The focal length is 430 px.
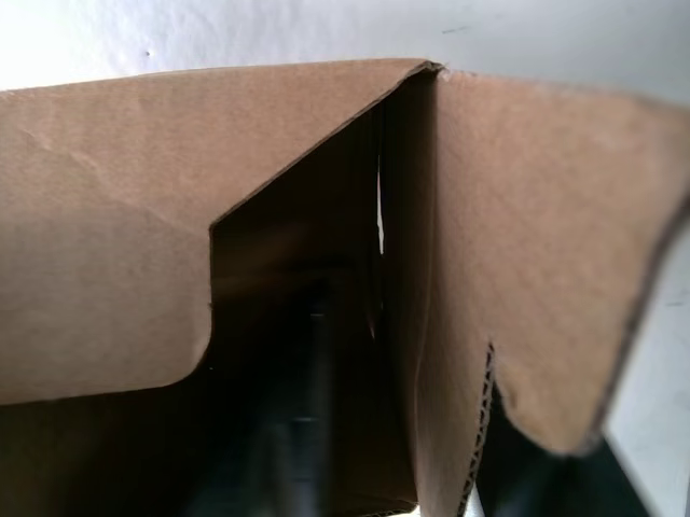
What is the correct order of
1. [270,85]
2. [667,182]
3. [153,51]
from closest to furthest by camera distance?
1. [667,182]
2. [270,85]
3. [153,51]

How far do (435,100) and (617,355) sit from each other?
44 millimetres

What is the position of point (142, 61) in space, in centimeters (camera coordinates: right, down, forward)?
(-6.7, -6.5, 13.9)

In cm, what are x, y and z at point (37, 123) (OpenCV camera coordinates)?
(-3.7, -1.6, 5.0)

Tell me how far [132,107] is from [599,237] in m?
0.052

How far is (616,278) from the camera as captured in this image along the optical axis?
33mm

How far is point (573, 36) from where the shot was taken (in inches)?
6.10

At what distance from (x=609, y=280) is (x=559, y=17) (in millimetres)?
158

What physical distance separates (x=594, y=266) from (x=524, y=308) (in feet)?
0.047

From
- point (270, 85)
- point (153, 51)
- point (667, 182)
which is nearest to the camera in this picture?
point (667, 182)

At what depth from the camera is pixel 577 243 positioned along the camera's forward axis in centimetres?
3.6

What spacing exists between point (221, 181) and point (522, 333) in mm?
41

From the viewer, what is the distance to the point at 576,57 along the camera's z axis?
0.157 metres

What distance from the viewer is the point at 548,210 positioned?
41 mm

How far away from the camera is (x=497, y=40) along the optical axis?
0.152 meters

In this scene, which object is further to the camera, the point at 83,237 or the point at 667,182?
the point at 83,237

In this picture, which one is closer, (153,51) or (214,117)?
(214,117)

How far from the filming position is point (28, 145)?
51 mm

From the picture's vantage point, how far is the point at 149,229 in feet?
0.174

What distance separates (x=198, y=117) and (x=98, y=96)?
0.012 meters

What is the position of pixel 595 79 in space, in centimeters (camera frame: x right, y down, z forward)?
(9.5, -6.8, 16.0)

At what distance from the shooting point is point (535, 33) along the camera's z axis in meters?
0.153

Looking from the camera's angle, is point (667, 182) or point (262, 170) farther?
point (262, 170)
